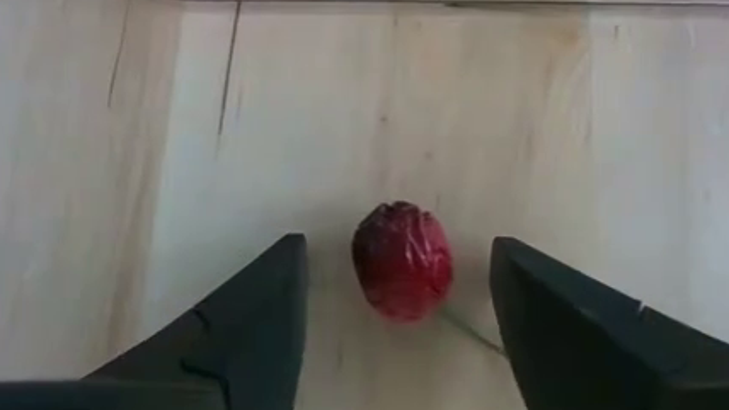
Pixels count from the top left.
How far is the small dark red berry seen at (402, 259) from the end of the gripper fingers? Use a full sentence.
The separation between the fingertips and the small dark red berry seen at (402, 259) measures 16 mm.
